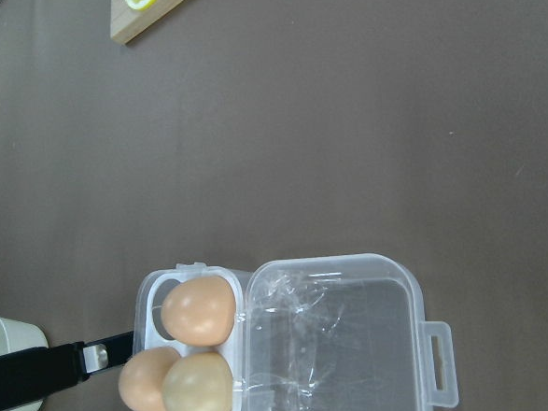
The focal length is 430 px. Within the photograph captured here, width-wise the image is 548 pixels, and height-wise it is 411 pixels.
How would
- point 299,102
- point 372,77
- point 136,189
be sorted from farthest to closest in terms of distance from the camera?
point 136,189 → point 299,102 → point 372,77

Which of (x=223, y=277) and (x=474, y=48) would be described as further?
(x=223, y=277)

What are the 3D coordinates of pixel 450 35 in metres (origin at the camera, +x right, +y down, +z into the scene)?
(0.099, -0.096, 0.240)

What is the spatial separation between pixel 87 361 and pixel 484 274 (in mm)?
248

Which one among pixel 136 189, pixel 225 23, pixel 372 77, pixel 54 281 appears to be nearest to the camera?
pixel 372 77

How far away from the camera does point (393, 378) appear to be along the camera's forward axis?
0.223 metres

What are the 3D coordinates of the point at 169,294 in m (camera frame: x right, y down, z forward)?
(-0.064, 0.054, 0.265)

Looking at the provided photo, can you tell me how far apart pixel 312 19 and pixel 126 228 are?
25.0cm

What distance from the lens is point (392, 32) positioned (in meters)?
0.264

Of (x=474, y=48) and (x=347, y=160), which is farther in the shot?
(x=347, y=160)

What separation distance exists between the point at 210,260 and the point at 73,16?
1.443 feet

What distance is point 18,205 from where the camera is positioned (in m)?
0.582

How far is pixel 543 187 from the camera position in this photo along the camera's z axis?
0.653 feet

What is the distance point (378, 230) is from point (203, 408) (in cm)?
14.0

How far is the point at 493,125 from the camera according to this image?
21.8 centimetres

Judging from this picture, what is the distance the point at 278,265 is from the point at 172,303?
0.068m

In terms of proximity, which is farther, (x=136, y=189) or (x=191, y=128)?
(x=136, y=189)

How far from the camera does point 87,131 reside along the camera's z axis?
19.48 inches

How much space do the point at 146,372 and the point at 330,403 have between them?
114 millimetres

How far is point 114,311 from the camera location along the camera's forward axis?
1.306ft

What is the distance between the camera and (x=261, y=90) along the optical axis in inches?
12.90

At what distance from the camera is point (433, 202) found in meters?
0.230

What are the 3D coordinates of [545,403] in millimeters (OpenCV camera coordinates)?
(117, 85, 184)
